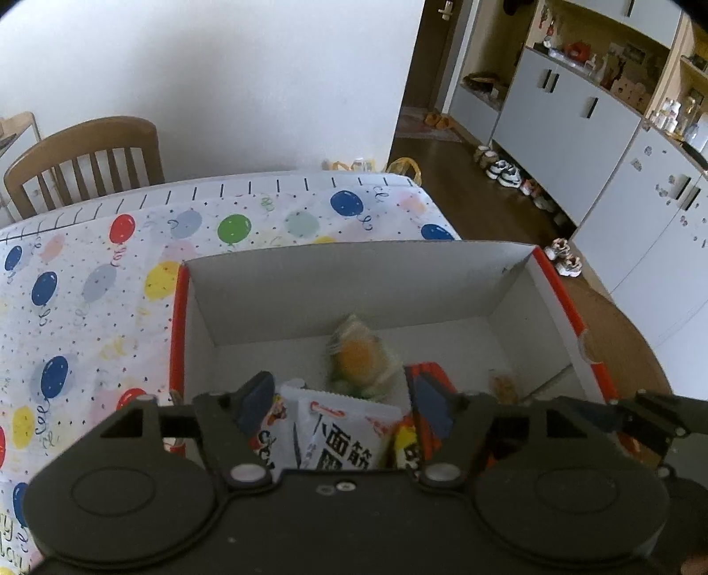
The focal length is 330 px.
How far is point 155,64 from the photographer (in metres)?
0.65

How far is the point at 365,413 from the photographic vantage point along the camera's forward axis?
0.17m

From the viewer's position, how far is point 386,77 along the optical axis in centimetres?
90.8

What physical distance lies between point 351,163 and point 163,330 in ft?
3.52

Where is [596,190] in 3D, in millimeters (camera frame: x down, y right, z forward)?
(-602, 1359, 1339)

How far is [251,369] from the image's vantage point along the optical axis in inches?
10.47

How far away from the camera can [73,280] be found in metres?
0.29

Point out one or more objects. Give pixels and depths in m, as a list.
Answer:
- box (355, 261): 0.227 m
- small orange-and-green wrapped snack (360, 358): 0.246 m
- white packet (349, 437): 0.157 m
- desk (88, 274): 0.296 m

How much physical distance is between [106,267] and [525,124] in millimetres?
2311

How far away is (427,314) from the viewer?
30.0 centimetres

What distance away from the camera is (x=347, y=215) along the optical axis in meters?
0.39

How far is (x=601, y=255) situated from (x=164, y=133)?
2.08m

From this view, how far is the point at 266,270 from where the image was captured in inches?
8.45

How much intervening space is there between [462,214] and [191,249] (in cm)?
164.9

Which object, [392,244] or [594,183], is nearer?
[392,244]

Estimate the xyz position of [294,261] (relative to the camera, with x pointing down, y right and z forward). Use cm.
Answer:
(-2.6, -3.5, 21.5)

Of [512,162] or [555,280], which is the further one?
[512,162]

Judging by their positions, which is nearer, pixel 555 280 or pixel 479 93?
pixel 555 280
